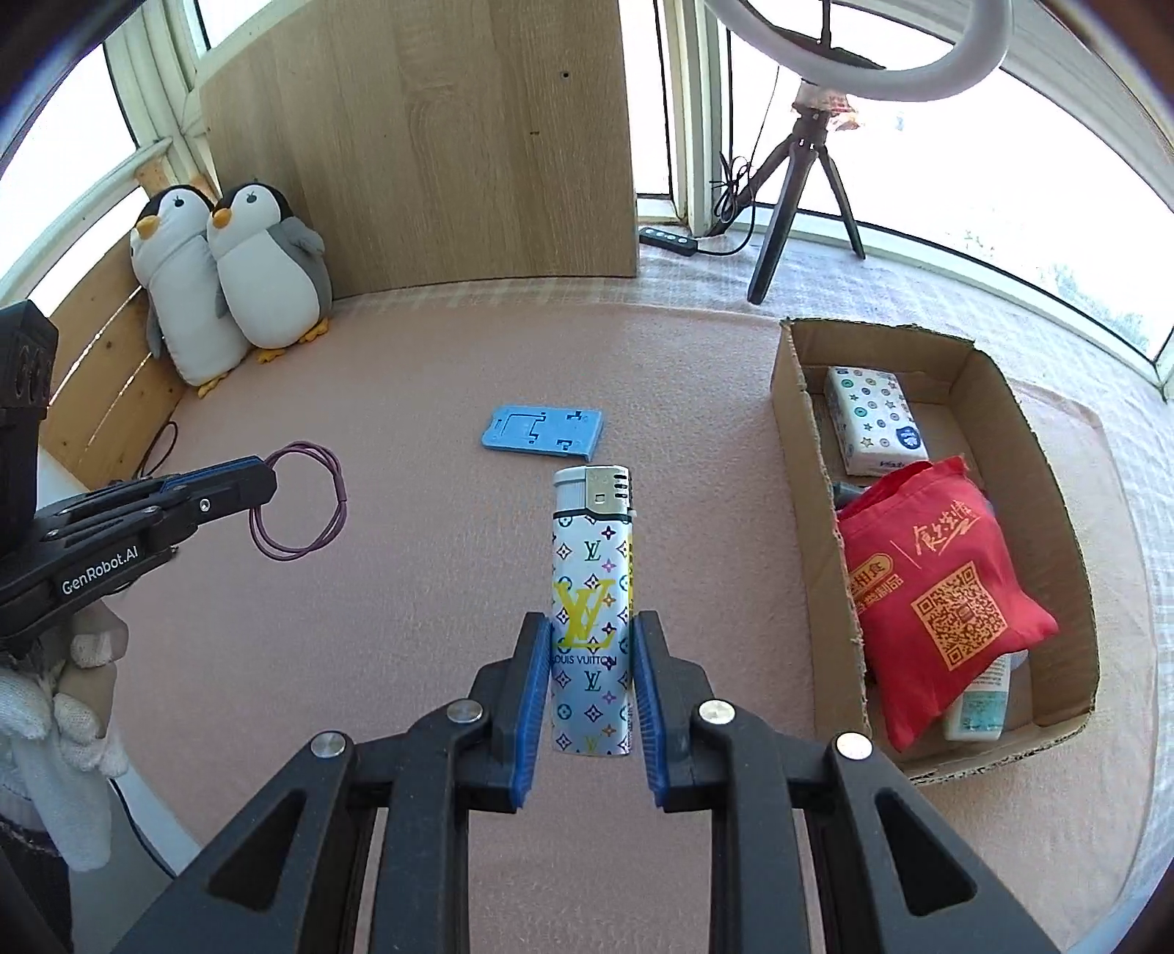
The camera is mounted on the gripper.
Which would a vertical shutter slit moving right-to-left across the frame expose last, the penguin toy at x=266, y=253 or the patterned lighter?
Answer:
The penguin toy
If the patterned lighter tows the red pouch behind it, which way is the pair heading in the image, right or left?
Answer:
Left
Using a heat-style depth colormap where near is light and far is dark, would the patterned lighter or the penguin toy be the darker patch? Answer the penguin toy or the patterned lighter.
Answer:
The penguin toy
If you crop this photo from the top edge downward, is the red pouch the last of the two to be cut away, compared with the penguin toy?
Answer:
Yes
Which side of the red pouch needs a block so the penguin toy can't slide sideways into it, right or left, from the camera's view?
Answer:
Left
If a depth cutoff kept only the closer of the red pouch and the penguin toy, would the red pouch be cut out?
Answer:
No
